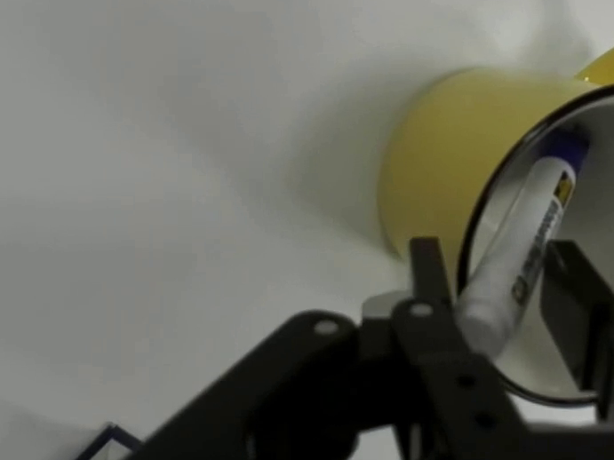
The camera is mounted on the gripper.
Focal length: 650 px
Query: Okay, the spot at (163, 3) versus the spot at (117, 370): which one's closer to the camera? Answer in a sentence.
Result: The spot at (163, 3) sits closer.
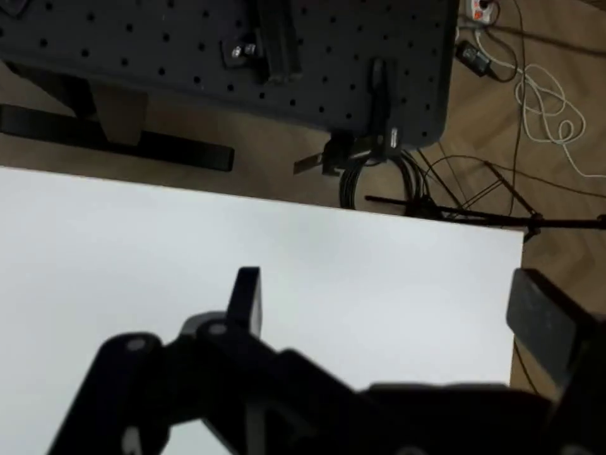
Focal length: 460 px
Query: Okay, the spot at (312, 147) versus the spot at (554, 364): which one's closer to the camera? Answer in a sentence.
Result: The spot at (554, 364) sits closer.
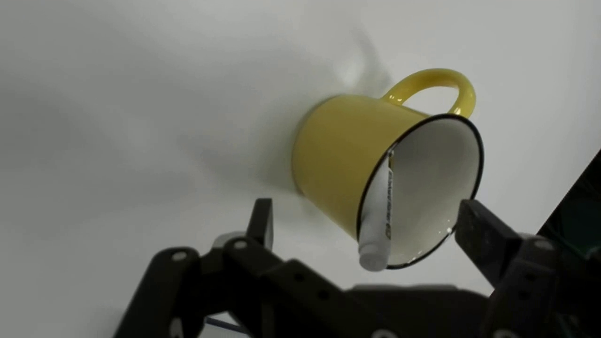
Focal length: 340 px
Query: Okay, the spot at (373, 269) versus the spot at (194, 151): which one's closer to the camera? Answer in a sentence.
Result: The spot at (373, 269) sits closer.
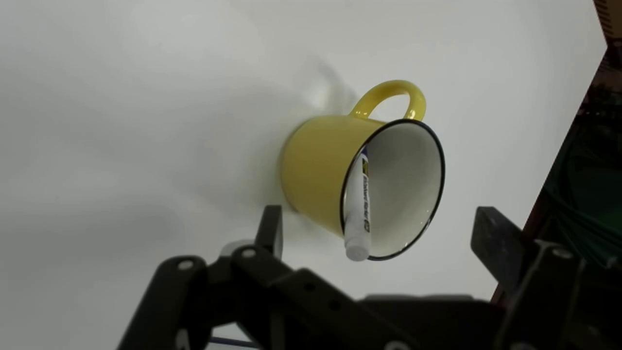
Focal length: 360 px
Query: Okay, the spot at (359, 334) versus the spot at (473, 157): which one's closer to the camera? Answer in a sentence.
Result: The spot at (359, 334) sits closer.
